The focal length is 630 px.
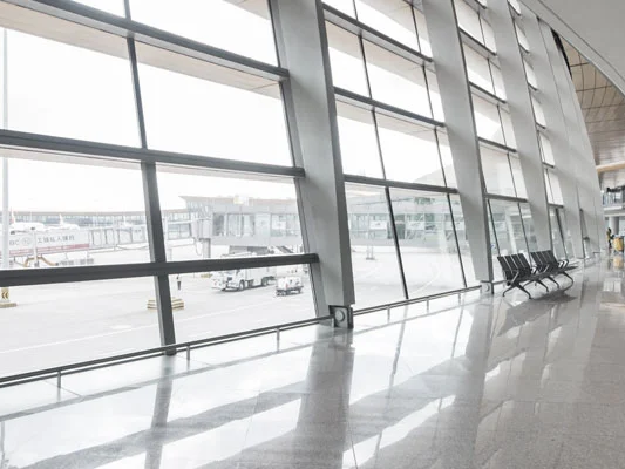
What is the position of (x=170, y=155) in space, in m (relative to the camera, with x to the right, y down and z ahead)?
(-1.49, -0.83, 6.45)

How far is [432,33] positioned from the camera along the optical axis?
13.0 metres

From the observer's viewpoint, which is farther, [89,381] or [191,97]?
[191,97]

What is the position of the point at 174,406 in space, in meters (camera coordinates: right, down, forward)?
(-1.01, 1.25, 4.52)

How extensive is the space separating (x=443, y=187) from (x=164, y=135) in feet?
23.5

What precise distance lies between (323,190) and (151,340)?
3.11m

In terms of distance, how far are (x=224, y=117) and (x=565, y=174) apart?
63.8 ft

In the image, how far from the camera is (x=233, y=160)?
291 inches

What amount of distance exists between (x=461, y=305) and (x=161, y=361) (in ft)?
22.1

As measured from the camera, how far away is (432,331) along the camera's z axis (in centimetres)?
839

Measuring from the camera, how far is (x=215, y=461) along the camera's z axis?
3.41 metres

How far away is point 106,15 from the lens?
594cm

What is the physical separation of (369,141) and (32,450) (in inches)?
338

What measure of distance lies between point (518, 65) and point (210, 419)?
1595cm

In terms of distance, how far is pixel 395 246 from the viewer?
1092cm

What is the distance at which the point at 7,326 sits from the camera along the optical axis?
18.1 feet

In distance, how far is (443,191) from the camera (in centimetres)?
1276

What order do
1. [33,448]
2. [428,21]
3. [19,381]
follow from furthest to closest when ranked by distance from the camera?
[428,21] → [19,381] → [33,448]

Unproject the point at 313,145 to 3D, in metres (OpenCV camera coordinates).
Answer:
(0.00, -1.17, 8.37)

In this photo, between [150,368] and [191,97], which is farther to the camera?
[191,97]

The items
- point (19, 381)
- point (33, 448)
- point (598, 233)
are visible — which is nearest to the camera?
point (33, 448)

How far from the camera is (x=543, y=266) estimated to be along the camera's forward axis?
15049 mm

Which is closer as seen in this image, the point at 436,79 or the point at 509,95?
the point at 436,79
